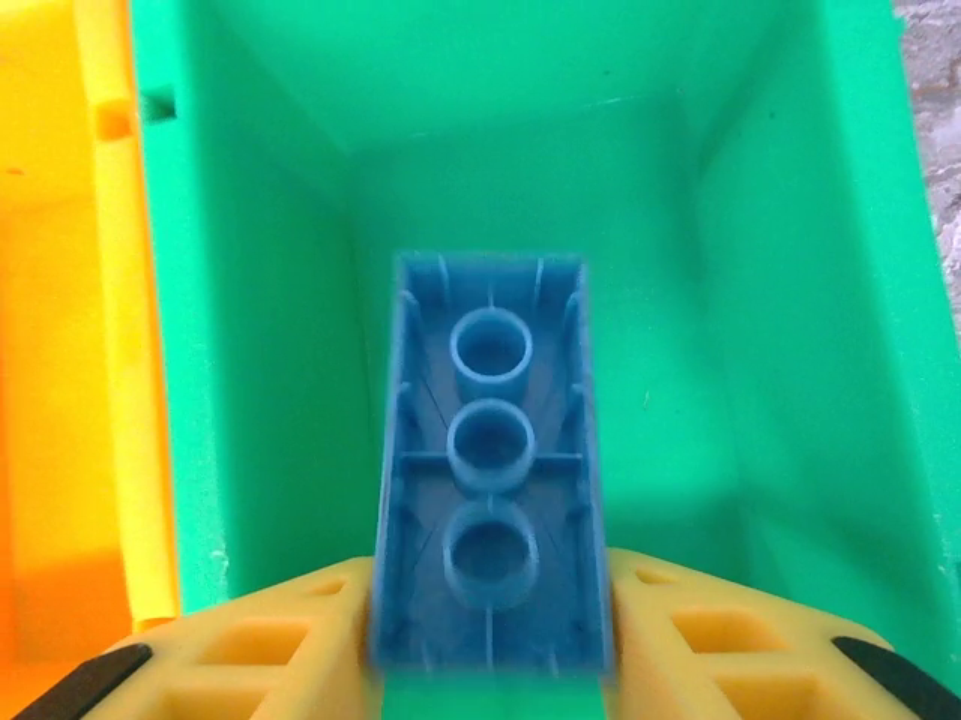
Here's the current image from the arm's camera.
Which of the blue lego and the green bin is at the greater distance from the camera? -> green bin
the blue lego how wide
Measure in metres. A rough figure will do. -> 0.03
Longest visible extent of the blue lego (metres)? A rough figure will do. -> 0.06
